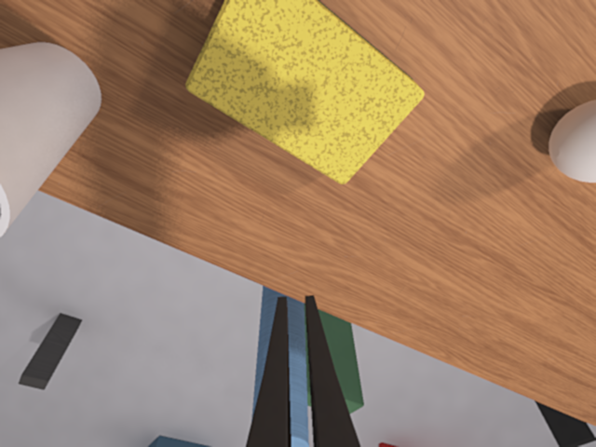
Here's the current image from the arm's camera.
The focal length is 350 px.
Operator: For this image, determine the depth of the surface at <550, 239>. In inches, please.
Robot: 11.5 in
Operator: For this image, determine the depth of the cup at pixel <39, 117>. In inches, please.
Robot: 6.0 in
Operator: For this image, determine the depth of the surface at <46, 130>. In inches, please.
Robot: 6.1 in
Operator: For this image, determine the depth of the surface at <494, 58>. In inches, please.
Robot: 8.0 in
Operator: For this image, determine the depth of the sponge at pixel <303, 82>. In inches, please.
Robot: 7.3 in
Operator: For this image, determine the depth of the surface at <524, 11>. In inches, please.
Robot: 7.4 in
